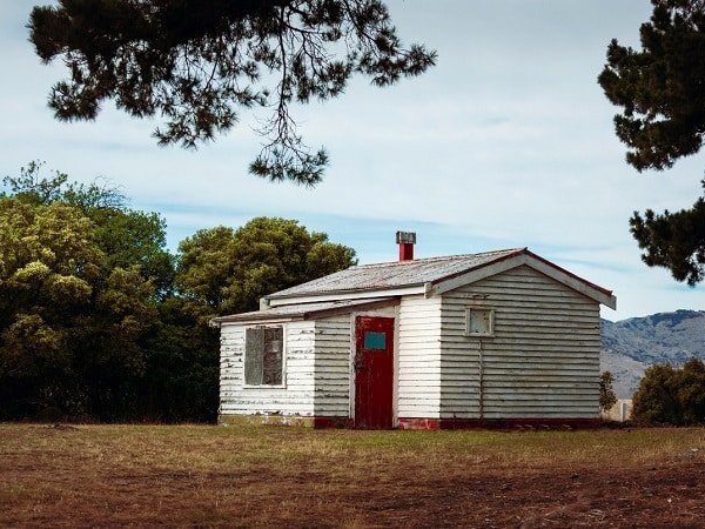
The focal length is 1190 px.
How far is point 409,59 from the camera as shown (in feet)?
54.1

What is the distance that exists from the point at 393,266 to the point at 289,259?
5.31m

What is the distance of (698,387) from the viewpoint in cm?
2871

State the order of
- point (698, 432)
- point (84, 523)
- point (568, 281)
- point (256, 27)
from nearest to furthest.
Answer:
point (84, 523), point (256, 27), point (698, 432), point (568, 281)

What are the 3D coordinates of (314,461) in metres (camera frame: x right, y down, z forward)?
(-0.53, 2.74, 16.60)

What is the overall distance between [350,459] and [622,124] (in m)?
11.5

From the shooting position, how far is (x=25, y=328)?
28971 mm

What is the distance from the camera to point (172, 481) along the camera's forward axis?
46.3 ft

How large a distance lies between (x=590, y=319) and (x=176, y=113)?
1496 centimetres

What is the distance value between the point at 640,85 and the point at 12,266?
52.4ft

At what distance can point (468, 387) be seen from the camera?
2591 cm

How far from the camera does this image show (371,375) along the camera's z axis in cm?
2637

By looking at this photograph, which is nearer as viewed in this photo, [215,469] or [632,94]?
[215,469]

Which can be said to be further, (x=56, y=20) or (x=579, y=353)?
(x=579, y=353)

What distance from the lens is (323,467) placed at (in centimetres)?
1584

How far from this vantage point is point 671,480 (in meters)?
13.9

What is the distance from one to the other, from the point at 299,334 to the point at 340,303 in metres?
2.14

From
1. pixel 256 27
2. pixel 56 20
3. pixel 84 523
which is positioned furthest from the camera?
pixel 256 27

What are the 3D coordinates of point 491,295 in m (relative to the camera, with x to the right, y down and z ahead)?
(3.09, 0.69, 26.50)

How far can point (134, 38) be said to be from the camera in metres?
14.3

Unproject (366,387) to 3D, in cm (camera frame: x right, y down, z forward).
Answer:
(30, 270, 2626)

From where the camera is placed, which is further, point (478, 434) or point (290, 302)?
point (290, 302)

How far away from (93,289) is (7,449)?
14.8 m
